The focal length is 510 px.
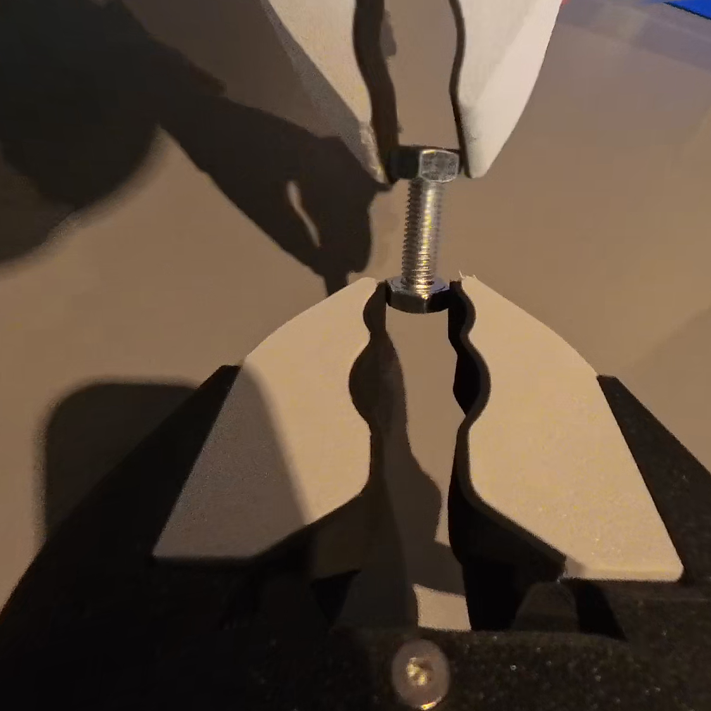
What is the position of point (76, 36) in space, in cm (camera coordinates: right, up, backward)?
(-11.7, 13.7, -22.2)

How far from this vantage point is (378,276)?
212 millimetres

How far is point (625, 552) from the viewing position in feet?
0.21

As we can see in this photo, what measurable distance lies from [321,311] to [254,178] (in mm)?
127

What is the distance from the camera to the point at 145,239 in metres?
0.20

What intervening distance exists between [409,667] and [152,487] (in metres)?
0.04

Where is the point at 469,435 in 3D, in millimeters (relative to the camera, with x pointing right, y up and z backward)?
(19, -12, -81)

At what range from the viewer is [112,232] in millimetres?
193

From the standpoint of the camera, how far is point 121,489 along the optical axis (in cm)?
7.7

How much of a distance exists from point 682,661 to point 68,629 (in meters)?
0.07

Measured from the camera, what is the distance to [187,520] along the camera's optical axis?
0.07 m

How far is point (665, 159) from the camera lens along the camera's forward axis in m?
0.29

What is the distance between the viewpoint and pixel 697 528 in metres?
0.07

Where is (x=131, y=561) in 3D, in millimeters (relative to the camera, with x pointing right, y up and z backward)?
(-27, -25, -69)

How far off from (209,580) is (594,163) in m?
0.29

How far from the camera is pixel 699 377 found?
0.23 meters
